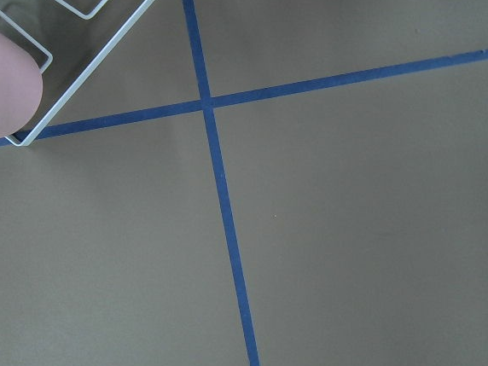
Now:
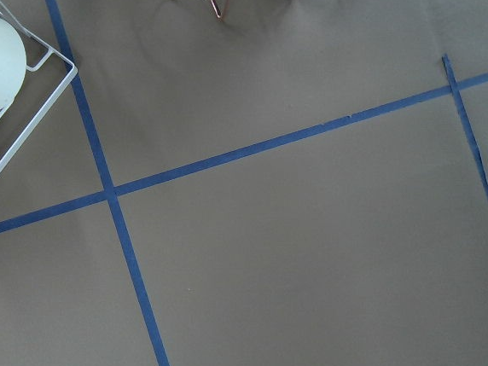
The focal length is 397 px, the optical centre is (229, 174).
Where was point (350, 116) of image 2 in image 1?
[484, 51]
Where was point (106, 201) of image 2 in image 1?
[201, 112]
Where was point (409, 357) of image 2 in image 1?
out of view
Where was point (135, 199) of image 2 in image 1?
[231, 113]
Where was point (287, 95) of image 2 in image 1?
[416, 17]
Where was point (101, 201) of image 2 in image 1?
[197, 111]
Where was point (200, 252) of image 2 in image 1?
[292, 180]
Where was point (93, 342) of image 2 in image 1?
[173, 253]
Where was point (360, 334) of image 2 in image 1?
[448, 291]
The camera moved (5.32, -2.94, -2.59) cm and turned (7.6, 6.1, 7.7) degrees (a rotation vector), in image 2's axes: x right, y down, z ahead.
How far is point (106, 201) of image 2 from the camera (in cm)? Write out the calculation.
In image 1: (201, 112)
Lens distortion: small
Corrected for the turn = (201, 112) rotated by (-7.6, -6.1, -7.7) degrees = (154, 172)
Shift in x = 154 − 106 = 48 px
Pixels from centre = 154 − 229 = -75 px
Depth = (focal length × move right − pixels from centre × move ahead) ÷ shift = (397 × 5.32 − (-75) × (-2.59)) ÷ 48 = (2112.04 − 194.25) ÷ 48 = 1917.79 ÷ 48 = 40.0 cm
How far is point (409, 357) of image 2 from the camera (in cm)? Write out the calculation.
In image 1: out of view, so can't triangulate
Depth by eye ≈ 42.9 cm
